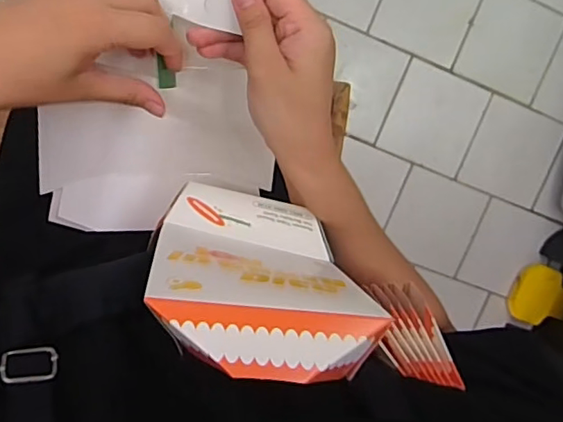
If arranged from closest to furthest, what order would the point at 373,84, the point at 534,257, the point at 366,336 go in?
the point at 366,336 < the point at 373,84 < the point at 534,257

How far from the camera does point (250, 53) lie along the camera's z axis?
1.045ft

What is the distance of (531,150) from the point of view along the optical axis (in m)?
1.295

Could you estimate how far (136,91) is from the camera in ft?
1.040

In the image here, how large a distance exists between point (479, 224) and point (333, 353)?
3.786 feet

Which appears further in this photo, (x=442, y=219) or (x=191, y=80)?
(x=442, y=219)

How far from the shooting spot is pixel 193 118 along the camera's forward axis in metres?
0.420

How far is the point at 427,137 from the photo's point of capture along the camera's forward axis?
1.229 metres

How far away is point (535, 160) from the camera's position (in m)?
1.304

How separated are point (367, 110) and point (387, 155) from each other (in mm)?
108

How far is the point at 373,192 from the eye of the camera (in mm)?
1217

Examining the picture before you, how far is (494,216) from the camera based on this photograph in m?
1.306

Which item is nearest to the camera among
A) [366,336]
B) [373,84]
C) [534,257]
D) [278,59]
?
[366,336]

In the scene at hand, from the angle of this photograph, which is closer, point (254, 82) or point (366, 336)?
point (366, 336)

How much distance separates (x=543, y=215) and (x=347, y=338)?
4.026 feet

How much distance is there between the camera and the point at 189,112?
417mm

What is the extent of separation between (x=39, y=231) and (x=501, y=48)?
1.108 metres

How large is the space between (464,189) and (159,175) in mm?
979

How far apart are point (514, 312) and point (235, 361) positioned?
1.265 meters

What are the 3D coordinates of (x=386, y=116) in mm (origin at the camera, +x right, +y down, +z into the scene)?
(218, -202, 1190)

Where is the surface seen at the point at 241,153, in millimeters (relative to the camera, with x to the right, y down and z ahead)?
(-34, -48, 442)

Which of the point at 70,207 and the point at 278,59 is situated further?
the point at 70,207

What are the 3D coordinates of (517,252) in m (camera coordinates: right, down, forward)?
(0.530, 0.091, 1.335)
